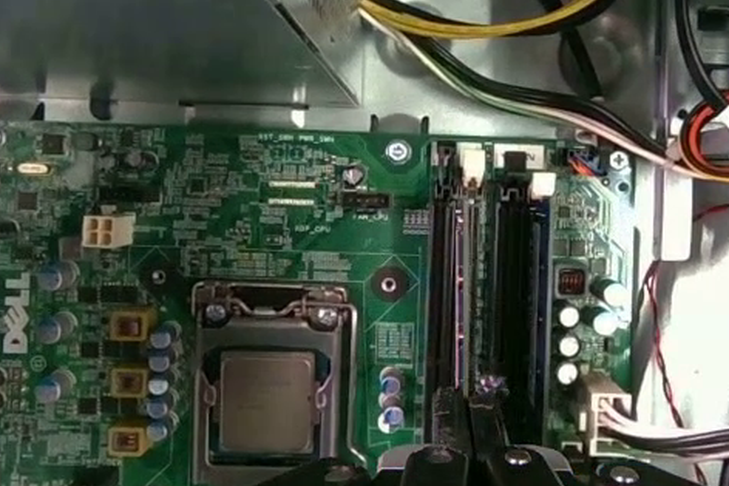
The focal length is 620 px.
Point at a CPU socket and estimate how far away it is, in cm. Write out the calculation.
Location: (271, 391)
Edge pixels: (195, 385), (354, 385)
Size in pixels = 354 - 195 = 159 px
Real size ≈ 5.0 cm
Depth = focal length · real size / size in pixels = 620 · 5.0 / 159 = 19.5 cm
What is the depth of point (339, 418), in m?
0.196
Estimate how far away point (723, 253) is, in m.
0.219
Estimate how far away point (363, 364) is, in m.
0.200
